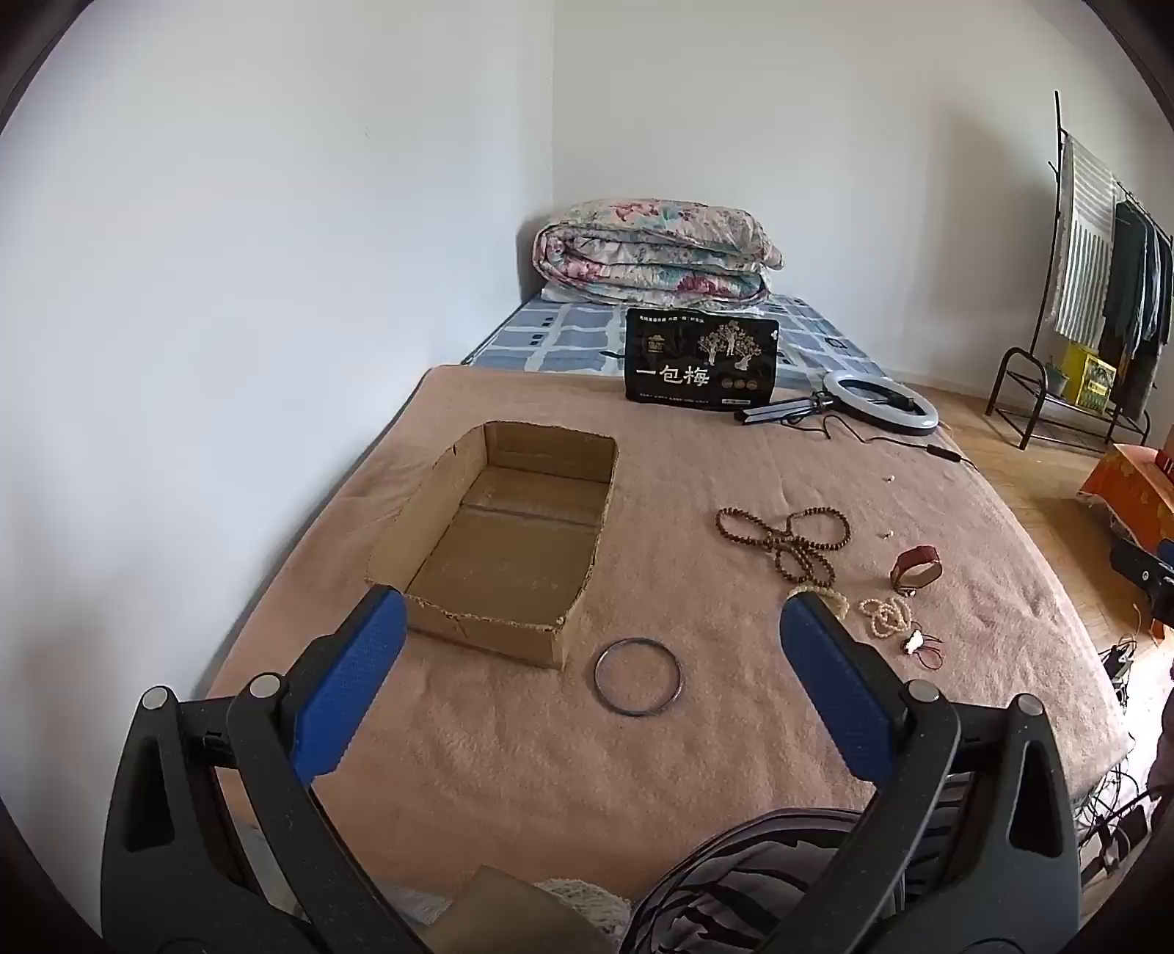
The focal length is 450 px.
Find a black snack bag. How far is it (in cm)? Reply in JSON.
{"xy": [682, 356], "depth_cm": 66.6}
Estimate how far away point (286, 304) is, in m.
0.390
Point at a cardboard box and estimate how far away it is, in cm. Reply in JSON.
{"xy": [491, 548], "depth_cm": 43.1}
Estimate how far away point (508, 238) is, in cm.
112.9
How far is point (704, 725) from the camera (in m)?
0.285
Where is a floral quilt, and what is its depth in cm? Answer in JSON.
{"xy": [662, 253], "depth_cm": 121.6}
